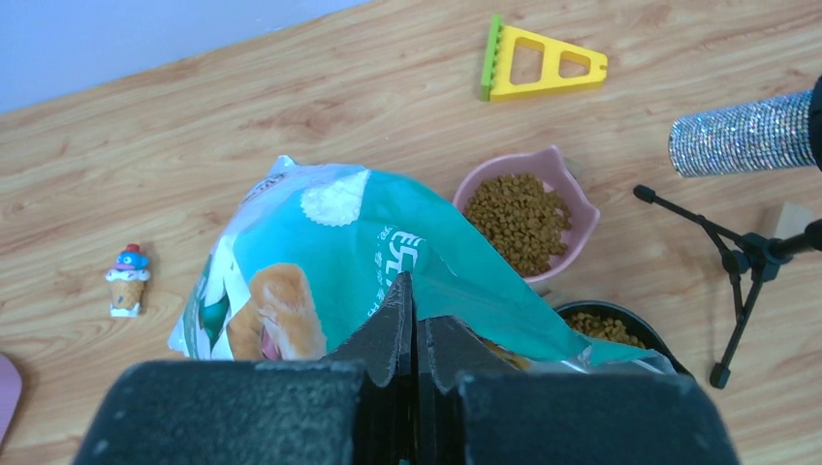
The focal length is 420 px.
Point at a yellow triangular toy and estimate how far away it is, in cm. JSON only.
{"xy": [506, 36], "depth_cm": 48.7}
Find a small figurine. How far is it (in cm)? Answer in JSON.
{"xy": [127, 276], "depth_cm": 44.4}
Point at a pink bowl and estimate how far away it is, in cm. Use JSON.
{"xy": [543, 164], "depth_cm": 40.5}
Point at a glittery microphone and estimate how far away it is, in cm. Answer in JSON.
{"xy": [757, 136], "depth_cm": 21.5}
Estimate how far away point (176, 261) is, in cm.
47.9
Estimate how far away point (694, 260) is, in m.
0.411
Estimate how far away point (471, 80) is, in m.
0.495
